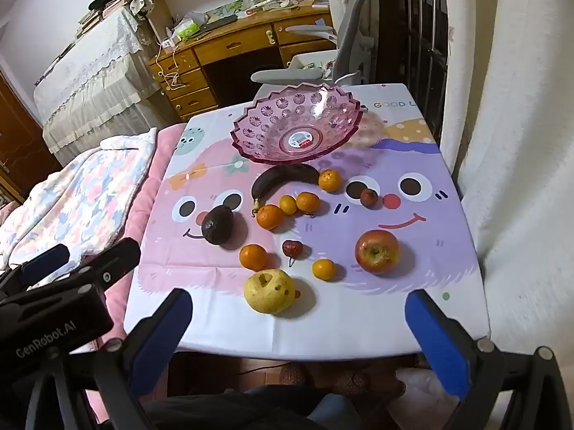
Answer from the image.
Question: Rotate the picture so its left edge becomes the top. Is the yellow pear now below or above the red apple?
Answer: above

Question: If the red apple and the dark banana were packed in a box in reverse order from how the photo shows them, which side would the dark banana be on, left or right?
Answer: right

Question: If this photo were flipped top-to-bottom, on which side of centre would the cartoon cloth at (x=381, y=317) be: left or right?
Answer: right

